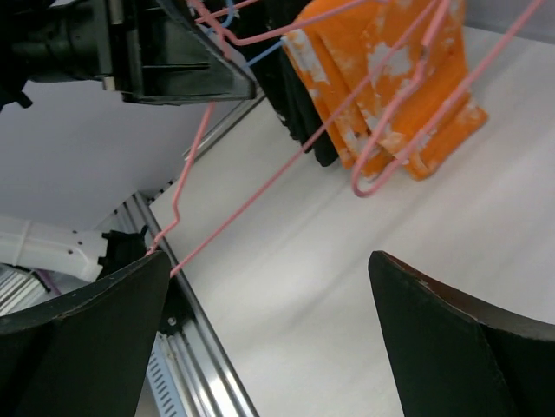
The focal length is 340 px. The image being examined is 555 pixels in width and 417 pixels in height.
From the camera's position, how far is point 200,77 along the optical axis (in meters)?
0.247

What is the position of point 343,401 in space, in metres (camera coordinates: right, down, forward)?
(0.081, 0.232, 0.411)

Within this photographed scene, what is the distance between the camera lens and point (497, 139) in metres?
0.494

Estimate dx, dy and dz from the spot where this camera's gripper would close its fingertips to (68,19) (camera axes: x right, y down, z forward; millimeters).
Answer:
(-153, -164, 103)

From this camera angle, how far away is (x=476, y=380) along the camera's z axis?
0.072 metres

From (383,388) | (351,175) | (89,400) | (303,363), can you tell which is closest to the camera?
(89,400)

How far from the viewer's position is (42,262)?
1.547 feet

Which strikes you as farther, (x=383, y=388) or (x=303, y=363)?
(x=303, y=363)

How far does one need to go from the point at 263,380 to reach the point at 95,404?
42.3 centimetres

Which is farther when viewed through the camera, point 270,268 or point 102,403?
point 270,268

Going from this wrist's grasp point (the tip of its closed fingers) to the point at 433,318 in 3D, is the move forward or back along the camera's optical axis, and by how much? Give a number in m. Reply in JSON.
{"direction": "back", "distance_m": 0.057}

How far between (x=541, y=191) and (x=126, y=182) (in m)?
0.797

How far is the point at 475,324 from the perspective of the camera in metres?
0.074

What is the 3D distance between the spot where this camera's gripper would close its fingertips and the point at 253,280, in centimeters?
42.1

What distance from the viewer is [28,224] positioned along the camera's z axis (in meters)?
0.466

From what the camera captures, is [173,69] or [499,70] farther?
[499,70]

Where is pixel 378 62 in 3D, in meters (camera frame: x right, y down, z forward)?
(0.120, -0.176, 0.401)

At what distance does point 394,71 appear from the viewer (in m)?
0.423

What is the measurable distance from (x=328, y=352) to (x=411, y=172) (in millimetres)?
283

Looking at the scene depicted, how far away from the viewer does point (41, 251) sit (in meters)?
0.465

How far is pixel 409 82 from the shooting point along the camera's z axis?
44.8 centimetres

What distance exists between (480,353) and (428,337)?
2.4cm

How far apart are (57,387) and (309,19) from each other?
14.41 inches

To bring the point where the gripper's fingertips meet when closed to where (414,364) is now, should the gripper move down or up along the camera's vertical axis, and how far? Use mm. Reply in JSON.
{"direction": "down", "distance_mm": 27}

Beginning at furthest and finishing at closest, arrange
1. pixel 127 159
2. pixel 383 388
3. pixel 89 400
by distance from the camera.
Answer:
pixel 127 159
pixel 383 388
pixel 89 400

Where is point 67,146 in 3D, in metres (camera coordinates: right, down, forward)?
(-0.436, -0.135, 0.698)

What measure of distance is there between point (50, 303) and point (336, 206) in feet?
1.632
